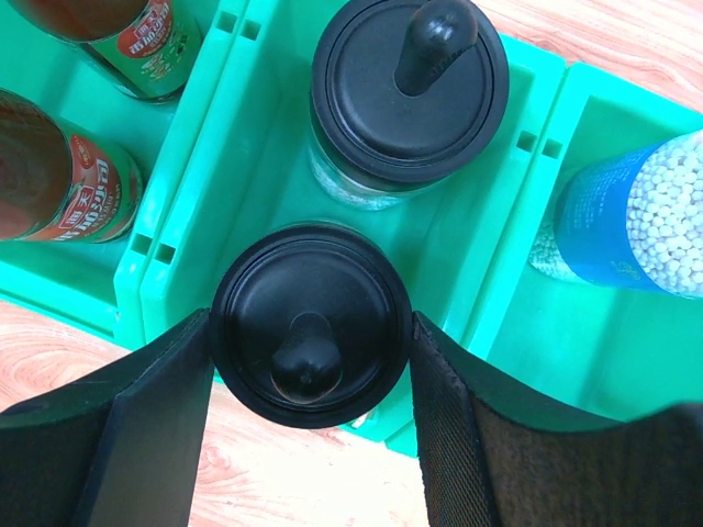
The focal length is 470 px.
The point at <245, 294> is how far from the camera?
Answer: Maybe 0.135 metres.
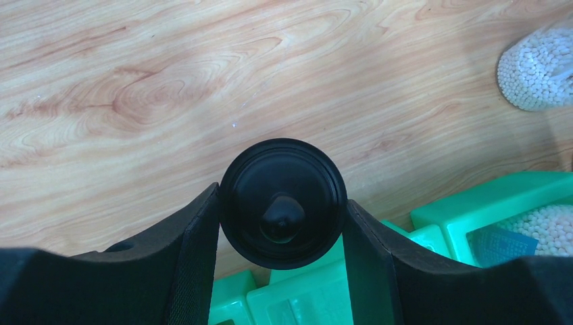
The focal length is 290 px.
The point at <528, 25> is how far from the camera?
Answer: Maybe 0.244 metres.
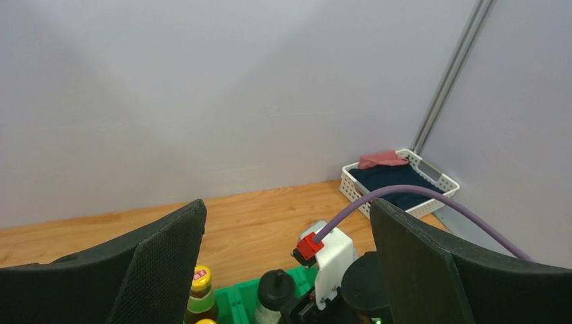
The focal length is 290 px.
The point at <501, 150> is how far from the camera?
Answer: Maybe 0.724 metres.
